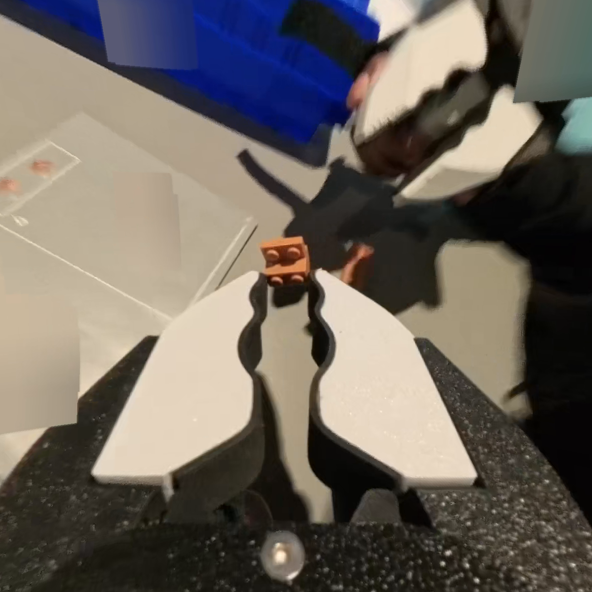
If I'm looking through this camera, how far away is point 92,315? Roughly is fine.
About 166 millimetres from the camera.

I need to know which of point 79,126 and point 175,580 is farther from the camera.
Point 79,126 is further away.

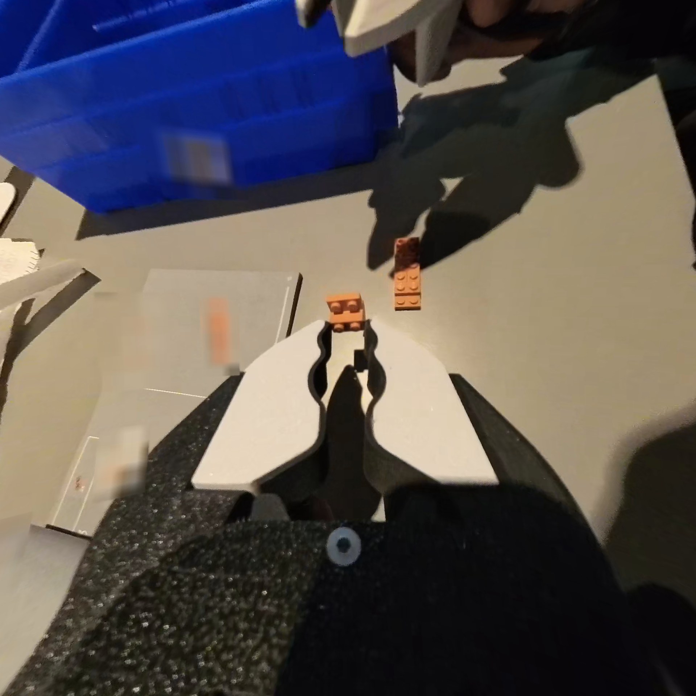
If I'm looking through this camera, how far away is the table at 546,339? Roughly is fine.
About 163 millimetres from the camera.

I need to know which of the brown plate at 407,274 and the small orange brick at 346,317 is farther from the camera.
The brown plate is further away.

